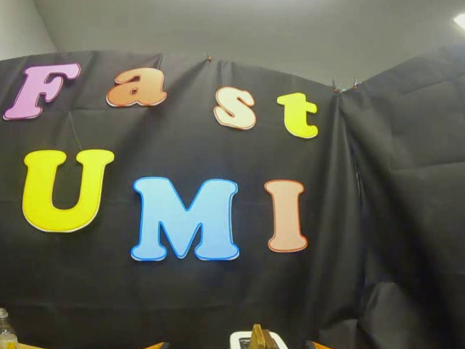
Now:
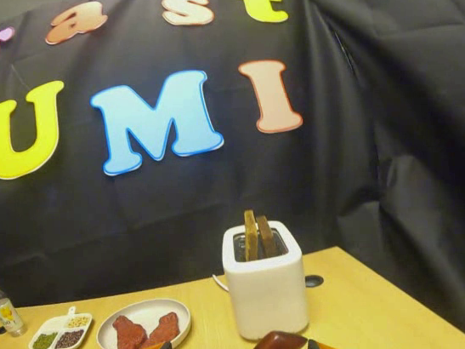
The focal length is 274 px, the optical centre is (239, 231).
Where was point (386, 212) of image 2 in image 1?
[362, 328]
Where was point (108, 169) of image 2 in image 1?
[135, 254]
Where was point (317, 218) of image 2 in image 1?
[302, 328]
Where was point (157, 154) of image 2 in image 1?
[181, 252]
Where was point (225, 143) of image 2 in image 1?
[239, 255]
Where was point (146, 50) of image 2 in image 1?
[192, 144]
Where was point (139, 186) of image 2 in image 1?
[158, 275]
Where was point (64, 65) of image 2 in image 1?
[118, 135]
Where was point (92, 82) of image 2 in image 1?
[139, 163]
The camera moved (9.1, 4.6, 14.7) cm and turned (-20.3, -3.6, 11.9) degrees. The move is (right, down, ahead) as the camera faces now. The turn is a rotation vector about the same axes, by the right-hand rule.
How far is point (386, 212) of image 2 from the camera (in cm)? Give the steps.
Match in image 1: (362, 328)
Lens distortion: too large to triangulate
Depth by eye ≈ 86.0 cm
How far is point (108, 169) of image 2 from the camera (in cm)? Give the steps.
Match in image 1: (135, 254)
Lens distortion: too large to triangulate
Depth by eye ≈ 74.6 cm
